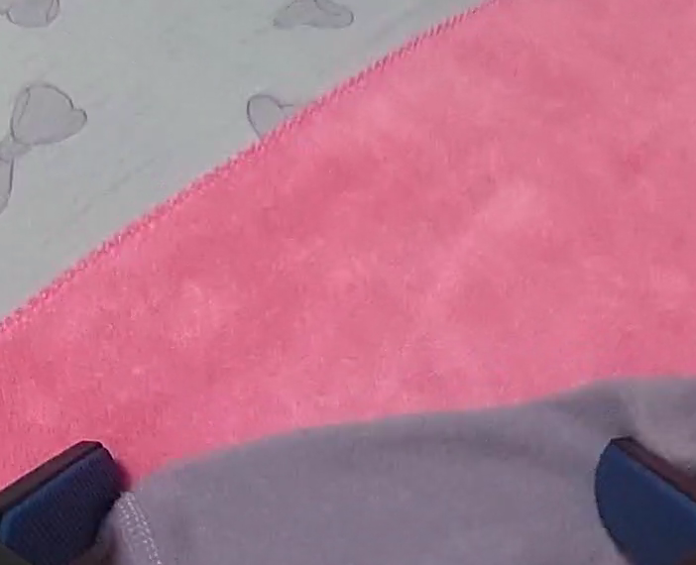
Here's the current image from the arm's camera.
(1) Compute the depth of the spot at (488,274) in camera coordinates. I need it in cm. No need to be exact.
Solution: 18cm from the camera.
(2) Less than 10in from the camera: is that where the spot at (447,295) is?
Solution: yes
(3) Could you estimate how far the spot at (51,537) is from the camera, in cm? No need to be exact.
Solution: 11cm, roughly.
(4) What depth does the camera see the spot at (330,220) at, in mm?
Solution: 191mm or so.
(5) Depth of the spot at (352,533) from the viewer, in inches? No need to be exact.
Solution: About 5in from the camera.
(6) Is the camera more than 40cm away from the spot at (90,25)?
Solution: no
